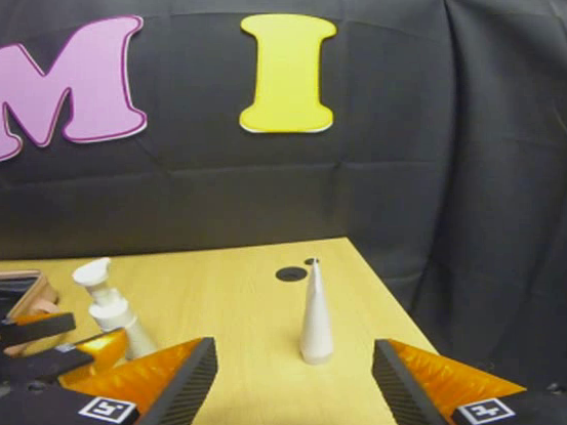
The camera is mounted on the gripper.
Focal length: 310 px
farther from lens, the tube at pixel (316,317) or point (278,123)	Point (278,123)
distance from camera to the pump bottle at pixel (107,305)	25 cm
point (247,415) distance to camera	24 cm
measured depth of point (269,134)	51 cm
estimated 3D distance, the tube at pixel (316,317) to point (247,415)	14 cm
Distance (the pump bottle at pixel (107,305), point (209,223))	34 cm
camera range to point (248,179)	55 cm
